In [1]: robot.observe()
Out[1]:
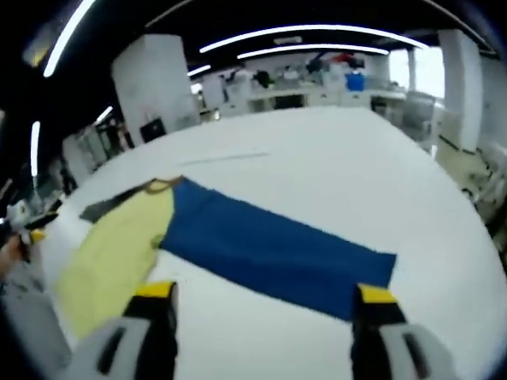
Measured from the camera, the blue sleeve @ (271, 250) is 20.2 cm away.
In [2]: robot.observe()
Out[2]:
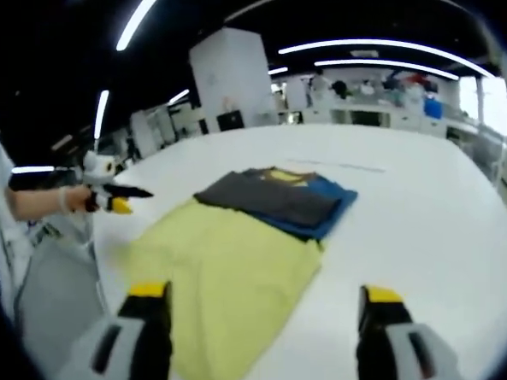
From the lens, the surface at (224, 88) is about 266.8 cm away.
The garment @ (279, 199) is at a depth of 33.9 cm.
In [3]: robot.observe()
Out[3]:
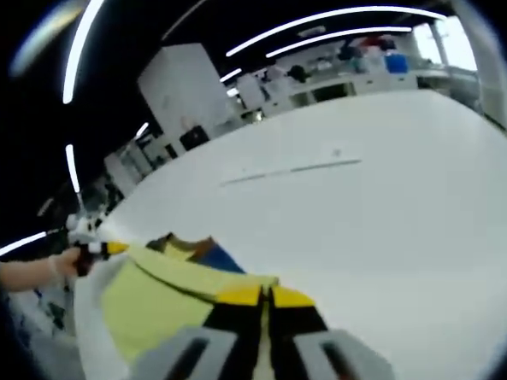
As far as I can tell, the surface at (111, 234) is 61.3 cm from the camera.
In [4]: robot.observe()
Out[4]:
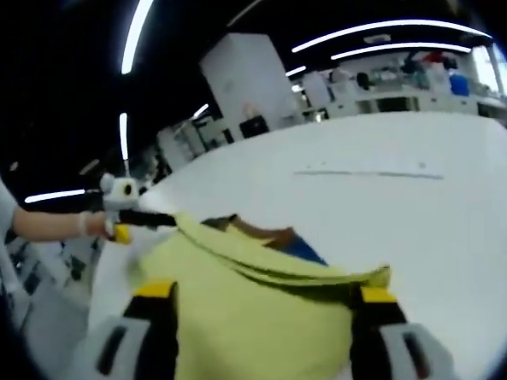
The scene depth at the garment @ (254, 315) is 12.6 cm.
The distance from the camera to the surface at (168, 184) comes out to 106.0 cm.
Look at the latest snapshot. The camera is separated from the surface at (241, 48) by 223.7 cm.
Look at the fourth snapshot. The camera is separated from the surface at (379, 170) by 24.6 cm.
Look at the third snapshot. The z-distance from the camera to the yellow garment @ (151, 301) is 17.9 cm.
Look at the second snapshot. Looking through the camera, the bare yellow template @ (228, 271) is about 21.7 cm away.
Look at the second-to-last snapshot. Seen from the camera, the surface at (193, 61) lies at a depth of 242.8 cm.
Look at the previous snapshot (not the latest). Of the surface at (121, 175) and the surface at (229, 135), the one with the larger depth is the surface at (121, 175).
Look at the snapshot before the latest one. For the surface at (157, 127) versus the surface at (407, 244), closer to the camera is the surface at (407, 244).
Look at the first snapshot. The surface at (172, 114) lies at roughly 260.4 cm from the camera.
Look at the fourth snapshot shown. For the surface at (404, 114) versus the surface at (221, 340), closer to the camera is the surface at (221, 340).
